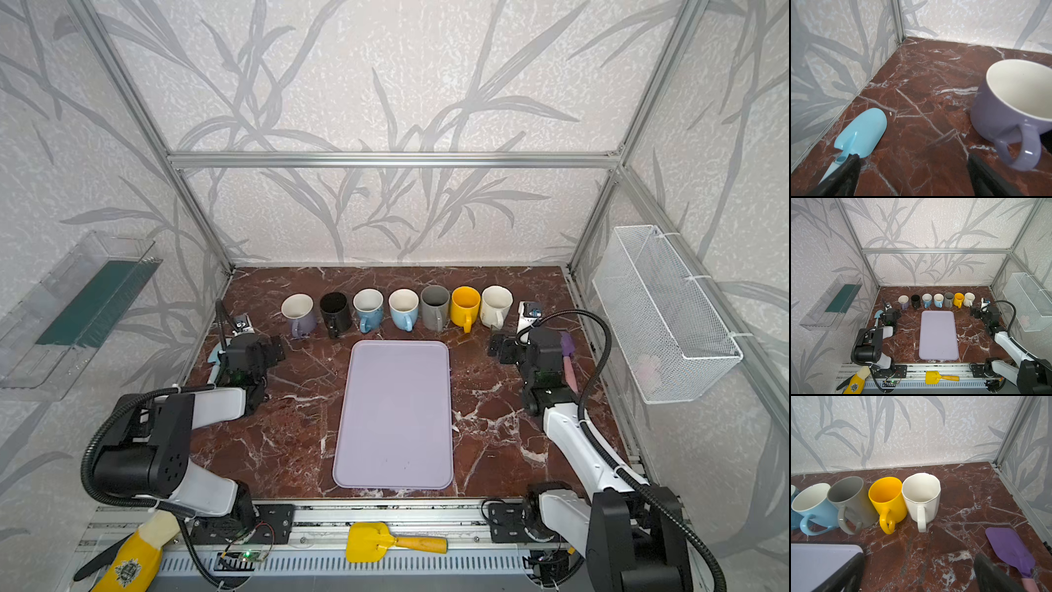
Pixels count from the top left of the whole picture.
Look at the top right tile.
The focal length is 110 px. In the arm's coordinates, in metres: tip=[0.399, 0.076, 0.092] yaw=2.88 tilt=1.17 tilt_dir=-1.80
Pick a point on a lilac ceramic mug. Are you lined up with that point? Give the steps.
Lilac ceramic mug: at (983, 116)
Going straight down, the gripper lands at: (918, 176)
Gap right in the image ≈ 0.095 m
Gap up in the image ≈ 0.055 m
Image right, in the arm's axes = (cos(yaw), sin(yaw)) = (cos(2.88), sin(2.88)) = (-0.966, 0.259)
Image up, in the arm's axes = (-sin(yaw), cos(yaw)) = (-0.259, -0.966)
Move = gap right × image right + gap up × image up = 0.095 × (-0.966, 0.259) + 0.055 × (-0.259, -0.966) = (-0.106, -0.029) m
Target = tip + move = (0.399, 0.076) + (-0.106, -0.029) = (0.293, 0.047) m
Length of the move = √((-0.106)² + (-0.029)²) = 0.110 m
Lined up (within 0.02 m)? 0.110 ≥ 0.02, so no
